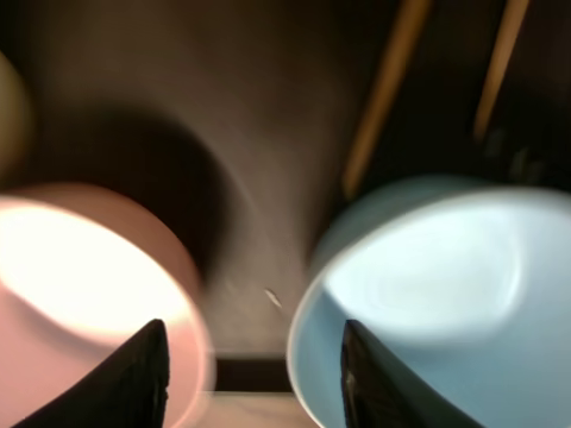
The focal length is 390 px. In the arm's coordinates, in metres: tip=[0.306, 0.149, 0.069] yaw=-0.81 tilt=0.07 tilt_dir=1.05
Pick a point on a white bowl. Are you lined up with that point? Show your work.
White bowl: at (51, 285)
Going straight down, the gripper lands at: (254, 228)
Gap right in the image ≈ -0.097 m
Gap up in the image ≈ -0.032 m
Image right, in the arm's axes = (cos(yaw), sin(yaw)) = (cos(-0.81), sin(-0.81)) = (0.689, -0.724)
Image up, in the arm's axes = (-sin(yaw), cos(yaw)) = (0.724, 0.689)
Move = gap right · image right + gap up · image up = -0.097 · (0.689, -0.724) + (-0.032) · (0.724, 0.689) = (-0.090, 0.048) m
New position = tip + move = (0.306, 0.149) + (-0.090, 0.048) = (0.216, 0.197) m
Distance to move = √((-0.090)² + 0.048²) = 0.102 m
Lined up (within 0.02 m)? 0.102 ≥ 0.02, so no
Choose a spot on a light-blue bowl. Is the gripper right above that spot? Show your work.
Light-blue bowl: at (444, 274)
Going straight down, the gripper lands at: (254, 228)
Gap right in the image ≈ 0.084 m
Gap up in the image ≈ -0.018 m
Image right, in the arm's axes = (cos(yaw), sin(yaw)) = (cos(-0.81), sin(-0.81)) = (0.689, -0.724)
Image up, in the arm's axes = (-sin(yaw), cos(yaw)) = (0.724, 0.689)
Move = gap right · image right + gap up · image up = 0.084 · (0.689, -0.724) + (-0.018) · (0.724, 0.689) = (0.045, -0.073) m
New position = tip + move = (0.306, 0.149) + (0.045, -0.073) = (0.351, 0.076) m
Distance to move = √(0.045² + (-0.073)²) = 0.086 m
Lined up (within 0.02 m)? 0.086 ≥ 0.02, so no
